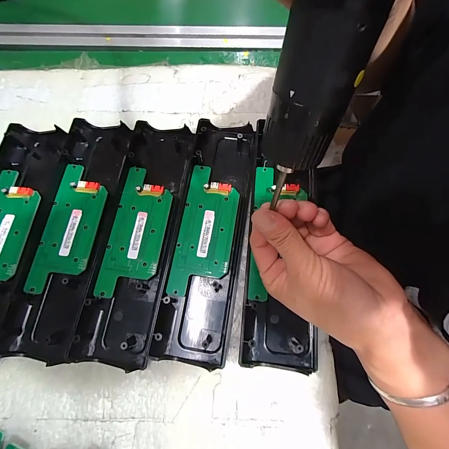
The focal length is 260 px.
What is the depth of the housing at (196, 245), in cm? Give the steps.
Endpoints: (231, 128), (185, 363)
Actual span: about 24.5 cm
Span in pixels = sqrt((231 - 185)^2 + (363 - 128)^2) = 239 px
Distance from the camera = focal length * actual span / span in pixels = 260 * 24.5 / 239 = 26.7 cm
